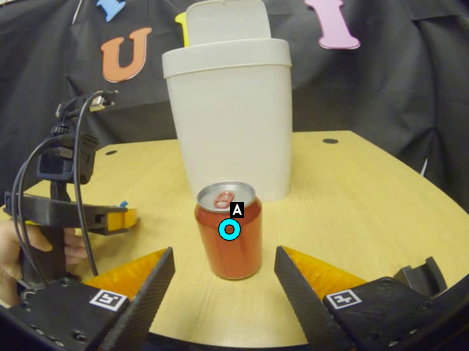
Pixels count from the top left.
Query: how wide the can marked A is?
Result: approximately 0.057 m
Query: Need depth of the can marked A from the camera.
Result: approximately 0.168 m
